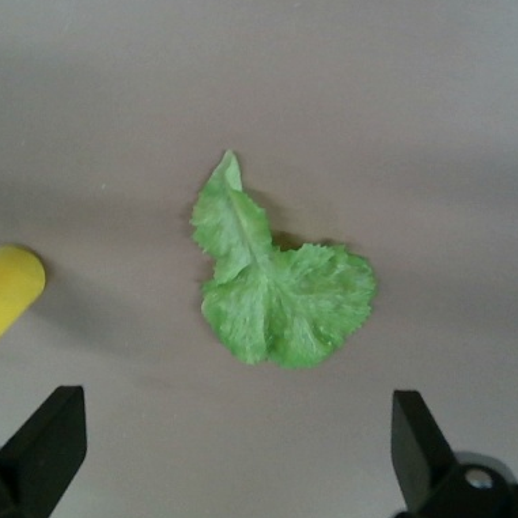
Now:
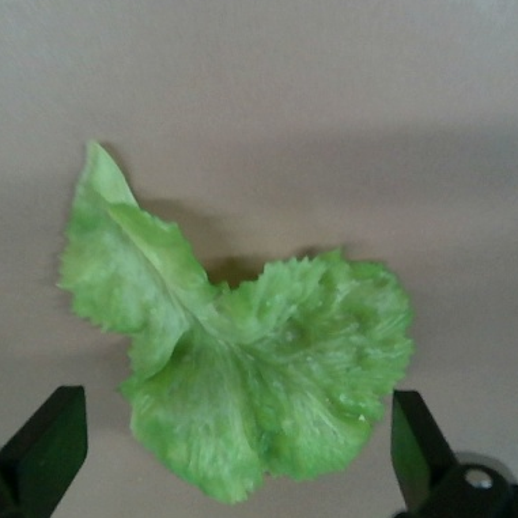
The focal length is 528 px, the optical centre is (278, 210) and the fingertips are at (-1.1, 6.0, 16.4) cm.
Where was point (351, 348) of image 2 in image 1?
[335, 301]
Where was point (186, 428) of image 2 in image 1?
[234, 317]
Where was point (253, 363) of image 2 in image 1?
[278, 293]
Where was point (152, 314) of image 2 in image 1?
[232, 251]
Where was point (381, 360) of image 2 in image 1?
[350, 313]
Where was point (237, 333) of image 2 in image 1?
[275, 274]
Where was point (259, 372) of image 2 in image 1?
[280, 299]
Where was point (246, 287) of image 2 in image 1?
[290, 252]
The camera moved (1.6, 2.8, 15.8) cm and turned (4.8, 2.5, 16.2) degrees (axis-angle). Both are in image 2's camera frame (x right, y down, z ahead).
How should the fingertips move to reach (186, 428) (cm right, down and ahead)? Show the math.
Same point in image 1: (234, 317)
Lens distortion: small
With the camera's turn undone = (234, 317) rotated by (-4.8, -2.5, -16.2) degrees = (249, 375)
Disparity in x = 249 − 186 = 63 px
Pixels from centre = 249 − 278 = -29 px
Depth = (focal length × move right − pixels from centre × move ahead) ÷ disparity = (528 × 1.6 − (-29) × 15.8) ÷ 63 = (844.8 − (-458.2)) ÷ 63 = 1303 ÷ 63 = 20.7 cm
Right of the camera = (x − centre x) × depth ÷ focal length = (186 − 278) × 20.7 ÷ 528 = -3.6 cm
Down from the camera = (y − centre y) × depth ÷ focal length = (428 − 210) × 20.7 ÷ 528 = 8.5 cm
From the fingertips = (right, down, depth) − fingertips = (-3.6, 8.5, 20.7) − (-1.1, 6.0, 16.4) = (-2.5, 2.5, 4.3) cm
Would the fingertips close on that exact spot? no
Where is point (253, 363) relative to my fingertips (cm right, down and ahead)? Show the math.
Same point in image 1: (278, 293)
Lens distortion: small
With the camera's turn undone = (278, 293) rotated by (-4.8, -2.5, -16.2) degrees = (285, 338)
Disparity in x = 285 − 253 = 32 px
Pixels from centre = 285 − 278 = 7 px
Depth = (focal length × move right − pixels from centre × move ahead) ÷ disparity = (528 × 1.6 − 7 × 15.8) ÷ 32 = (844.8 − 110.6) ÷ 32 = 734.2 ÷ 32 = 22.9 cm
Right of the camera = (x − centre x) × depth ÷ focal length = (253 − 278) × 22.9 ÷ 528 = -1.1 cm
Down from the camera = (y − centre y) × depth ÷ focal length = (363 − 210) × 22.9 ÷ 528 = 6.6 cm
From the fingertips = (right, down, depth) − fingertips = (-1.1, 6.6, 22.9) − (-1.1, 6.0, 16.4) = (0.0, 0.6, 6.5) cm
Would the fingertips close on that exact spot? no
